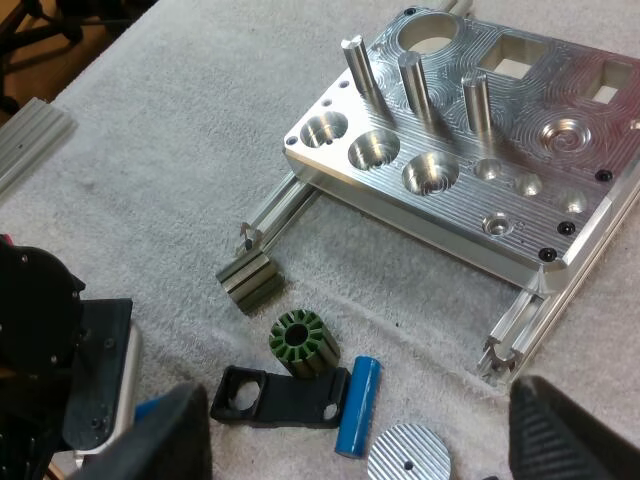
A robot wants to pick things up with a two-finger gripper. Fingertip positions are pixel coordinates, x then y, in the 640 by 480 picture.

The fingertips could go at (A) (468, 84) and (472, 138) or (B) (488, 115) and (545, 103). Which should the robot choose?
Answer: A

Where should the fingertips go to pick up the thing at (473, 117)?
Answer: [[451, 116], [505, 102]]

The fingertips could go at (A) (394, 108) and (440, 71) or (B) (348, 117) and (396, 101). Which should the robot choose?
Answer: A

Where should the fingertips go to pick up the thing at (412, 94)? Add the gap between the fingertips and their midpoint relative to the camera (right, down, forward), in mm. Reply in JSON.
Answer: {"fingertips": [[391, 96], [441, 81]], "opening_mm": 38, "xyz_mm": [67, -121, 461]}

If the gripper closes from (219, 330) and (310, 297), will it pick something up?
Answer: No

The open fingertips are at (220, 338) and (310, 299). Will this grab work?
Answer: No

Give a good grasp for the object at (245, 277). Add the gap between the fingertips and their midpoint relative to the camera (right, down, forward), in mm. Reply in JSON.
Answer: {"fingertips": [[221, 328], [298, 256]], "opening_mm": 82, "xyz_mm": [-53, 33, 478]}

